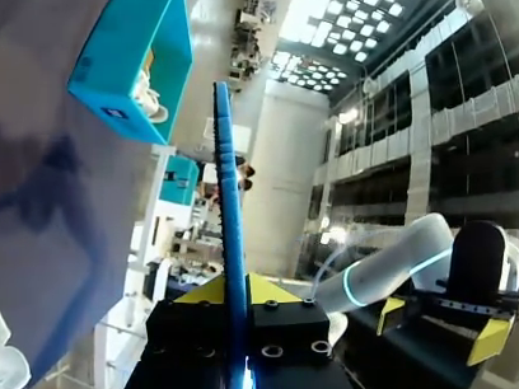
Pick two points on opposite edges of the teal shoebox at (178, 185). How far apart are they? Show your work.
Physical span ~ 29.2 cm
Endpoints: (174, 203), (186, 157)
Apparent span = sqrt((186 - 174)**2 + (203 - 157)**2) = 48 px
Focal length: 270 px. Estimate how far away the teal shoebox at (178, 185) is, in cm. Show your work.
Depth = focal length * physical span / apparent span = 270 * 29.2 / 48 = 164.2 cm
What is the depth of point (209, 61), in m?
5.803
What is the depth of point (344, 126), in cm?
836.2
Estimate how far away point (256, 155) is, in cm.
800.3
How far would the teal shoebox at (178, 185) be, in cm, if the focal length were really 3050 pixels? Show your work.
Depth = focal length * physical span / apparent span = 3050 * 29.2 / 48 = 1855.4 cm
